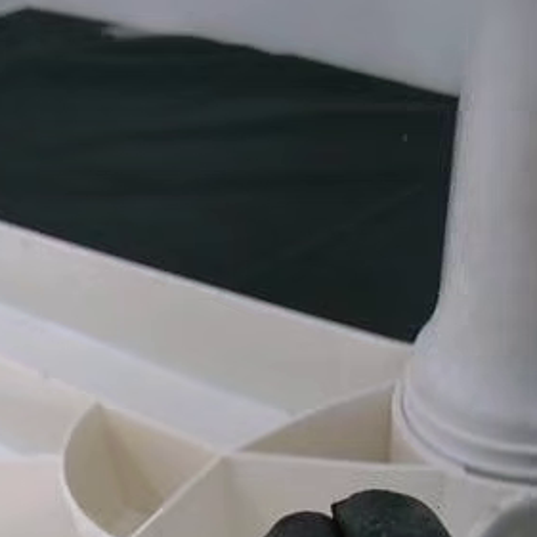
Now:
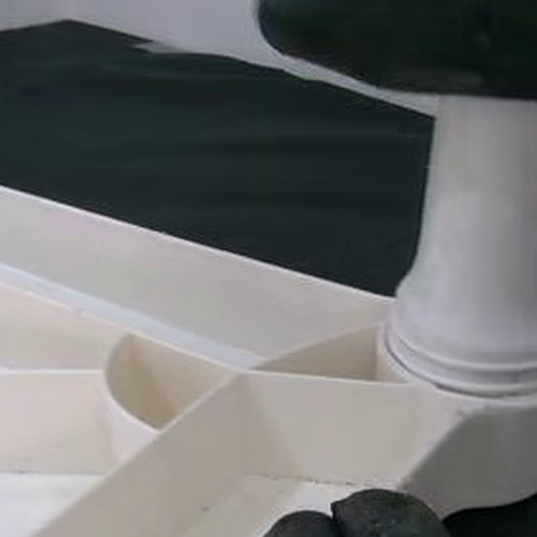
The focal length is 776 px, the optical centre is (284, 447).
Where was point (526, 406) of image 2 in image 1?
out of view
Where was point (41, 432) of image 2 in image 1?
out of view
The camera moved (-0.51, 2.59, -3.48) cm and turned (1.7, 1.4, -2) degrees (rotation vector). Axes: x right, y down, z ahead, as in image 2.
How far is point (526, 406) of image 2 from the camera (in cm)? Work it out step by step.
Match in image 1: out of view, so can't triangulate
Depth by eye ≈ 19.3 cm
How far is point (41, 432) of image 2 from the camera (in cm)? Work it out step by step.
Match in image 1: out of view, so can't triangulate
Depth by eye ≈ 21.6 cm
